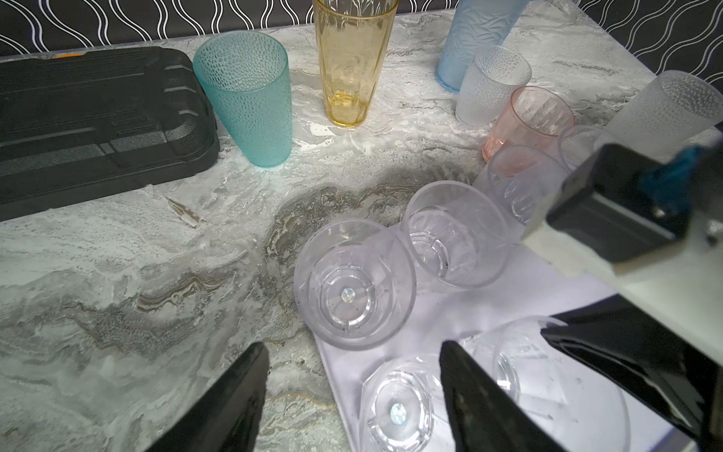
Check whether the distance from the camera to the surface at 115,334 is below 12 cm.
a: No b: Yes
a
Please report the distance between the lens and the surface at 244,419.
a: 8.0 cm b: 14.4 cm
a
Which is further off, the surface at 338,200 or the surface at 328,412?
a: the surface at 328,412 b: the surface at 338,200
b
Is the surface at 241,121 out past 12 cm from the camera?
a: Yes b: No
a
